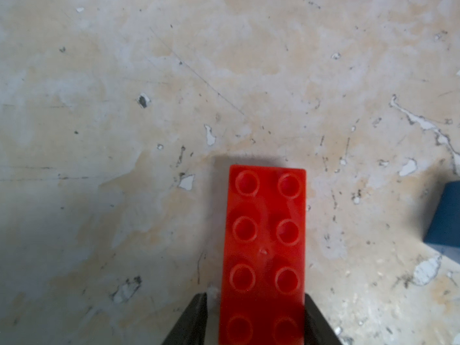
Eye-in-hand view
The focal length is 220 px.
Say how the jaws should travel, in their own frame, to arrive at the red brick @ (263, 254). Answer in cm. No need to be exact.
0 right / 3 up / 0 back
